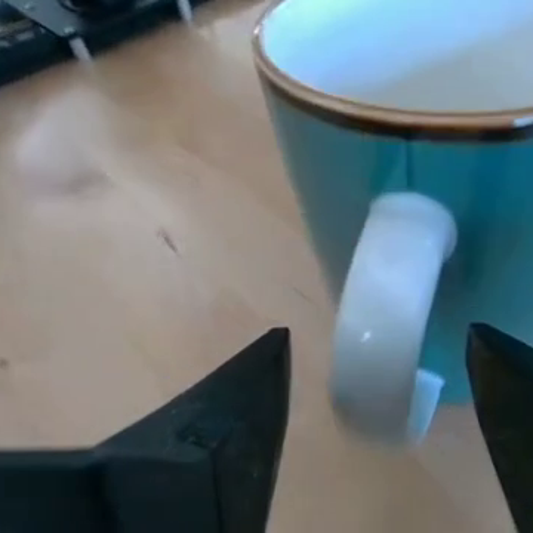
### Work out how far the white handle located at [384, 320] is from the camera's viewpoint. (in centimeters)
8

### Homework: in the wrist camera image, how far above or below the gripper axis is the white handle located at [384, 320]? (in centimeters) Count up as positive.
2

